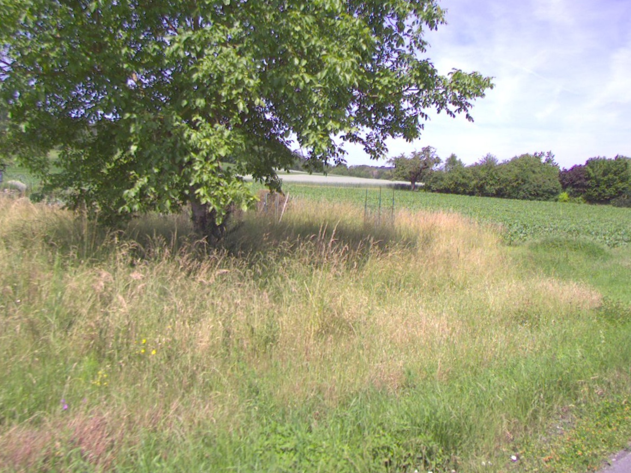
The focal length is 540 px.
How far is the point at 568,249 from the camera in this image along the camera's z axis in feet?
55.7

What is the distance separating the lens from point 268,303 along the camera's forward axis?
7.12 meters

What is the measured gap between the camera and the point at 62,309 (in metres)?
5.42

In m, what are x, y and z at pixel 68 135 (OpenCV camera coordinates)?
(-5.39, -2.13, 11.44)

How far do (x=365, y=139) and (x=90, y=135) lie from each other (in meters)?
6.01

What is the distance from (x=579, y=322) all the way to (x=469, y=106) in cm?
420

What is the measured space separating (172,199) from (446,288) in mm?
4983

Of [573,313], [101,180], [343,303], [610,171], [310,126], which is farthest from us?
[610,171]

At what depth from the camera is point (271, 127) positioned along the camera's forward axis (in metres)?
11.3

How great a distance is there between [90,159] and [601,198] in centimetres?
8515

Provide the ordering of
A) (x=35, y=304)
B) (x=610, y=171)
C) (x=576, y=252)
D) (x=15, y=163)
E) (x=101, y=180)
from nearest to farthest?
(x=35, y=304), (x=101, y=180), (x=15, y=163), (x=576, y=252), (x=610, y=171)

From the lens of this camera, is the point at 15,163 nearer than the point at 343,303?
No

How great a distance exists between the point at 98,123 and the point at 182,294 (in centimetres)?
670

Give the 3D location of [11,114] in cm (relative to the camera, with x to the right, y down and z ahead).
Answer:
(-503, -193, 861)

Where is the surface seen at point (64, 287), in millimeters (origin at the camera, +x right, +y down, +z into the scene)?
(-2617, 514, 5492)

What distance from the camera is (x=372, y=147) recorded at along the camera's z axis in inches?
429

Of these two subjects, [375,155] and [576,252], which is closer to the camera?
[375,155]

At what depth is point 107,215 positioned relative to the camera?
11822 mm

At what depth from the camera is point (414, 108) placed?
1081 cm

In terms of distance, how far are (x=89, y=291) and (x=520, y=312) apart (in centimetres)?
612

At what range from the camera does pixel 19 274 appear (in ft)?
22.9

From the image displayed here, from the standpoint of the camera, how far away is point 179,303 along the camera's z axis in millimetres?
6652

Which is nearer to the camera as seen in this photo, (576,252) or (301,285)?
(301,285)
